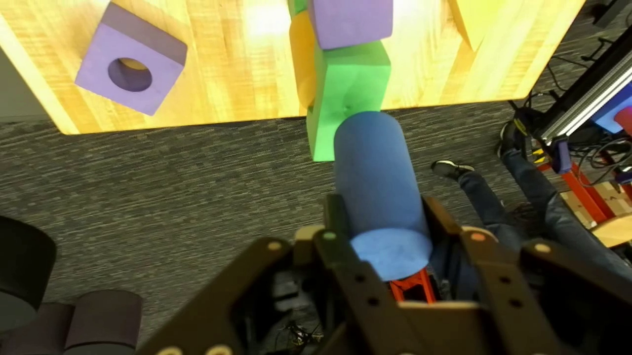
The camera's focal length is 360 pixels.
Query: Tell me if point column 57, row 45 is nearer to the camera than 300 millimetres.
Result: No.
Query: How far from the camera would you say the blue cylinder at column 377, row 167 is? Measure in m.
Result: Around 0.170 metres.
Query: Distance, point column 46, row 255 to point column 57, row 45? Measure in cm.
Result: Around 275.7 centimetres.
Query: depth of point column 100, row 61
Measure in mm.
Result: Around 336 millimetres.
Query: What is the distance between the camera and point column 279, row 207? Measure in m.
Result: Around 2.613 metres.
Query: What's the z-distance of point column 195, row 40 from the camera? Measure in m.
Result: Around 0.370 metres.
